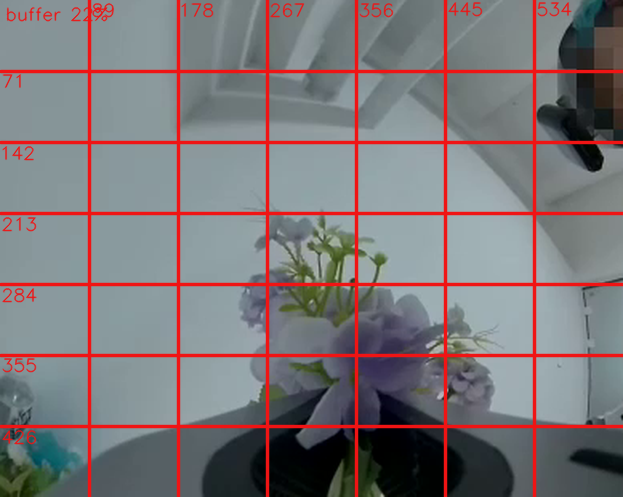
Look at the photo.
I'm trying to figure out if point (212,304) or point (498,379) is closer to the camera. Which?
Point (212,304)
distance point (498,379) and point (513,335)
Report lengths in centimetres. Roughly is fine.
26cm
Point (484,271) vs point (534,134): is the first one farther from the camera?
No
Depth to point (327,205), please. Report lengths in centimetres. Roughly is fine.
69cm
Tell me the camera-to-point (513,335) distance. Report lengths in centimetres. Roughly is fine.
86cm
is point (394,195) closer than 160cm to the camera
Yes
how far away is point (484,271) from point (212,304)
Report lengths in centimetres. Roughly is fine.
105cm
